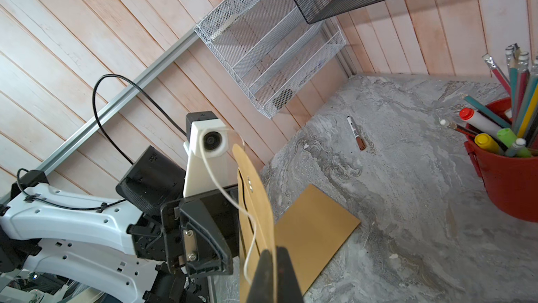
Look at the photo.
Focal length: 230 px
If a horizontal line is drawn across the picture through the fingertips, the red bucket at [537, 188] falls above it.
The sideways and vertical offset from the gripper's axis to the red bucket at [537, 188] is 28.8 cm to the right and 7.9 cm down.
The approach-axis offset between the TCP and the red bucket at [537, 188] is 14.1 cm.
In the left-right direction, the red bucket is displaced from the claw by 28.8 cm to the right.
